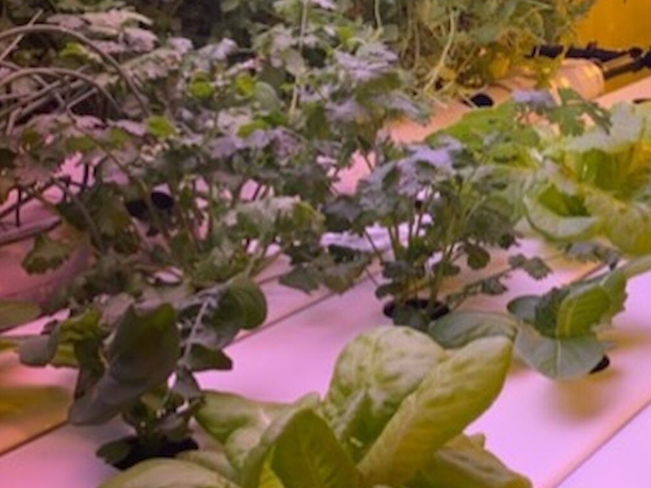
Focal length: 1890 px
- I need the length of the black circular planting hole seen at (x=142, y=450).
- about 2.0 inches
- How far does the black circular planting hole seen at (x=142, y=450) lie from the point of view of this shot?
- about 37.5 inches
